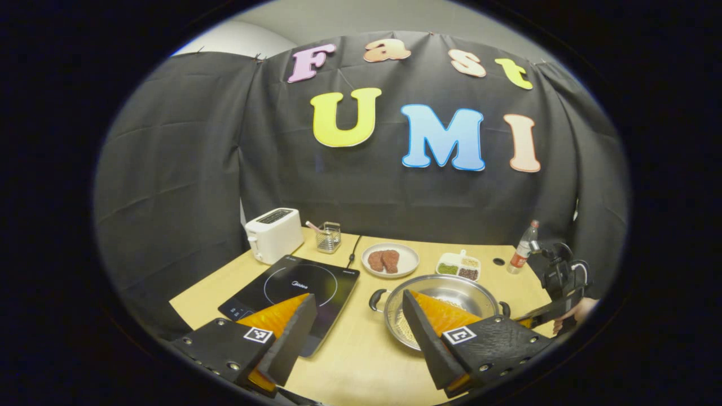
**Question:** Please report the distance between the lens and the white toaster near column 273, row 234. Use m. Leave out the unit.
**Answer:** 0.573

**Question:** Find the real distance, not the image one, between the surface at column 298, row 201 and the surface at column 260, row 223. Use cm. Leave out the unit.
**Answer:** 34.8

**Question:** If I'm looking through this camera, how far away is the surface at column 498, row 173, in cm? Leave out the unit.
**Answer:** 61.4

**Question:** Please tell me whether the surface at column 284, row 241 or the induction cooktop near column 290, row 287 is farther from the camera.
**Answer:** surface at column 284, row 241

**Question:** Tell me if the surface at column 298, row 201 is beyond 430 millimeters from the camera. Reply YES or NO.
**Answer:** YES.

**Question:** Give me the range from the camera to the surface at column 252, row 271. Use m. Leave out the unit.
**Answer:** 0.534

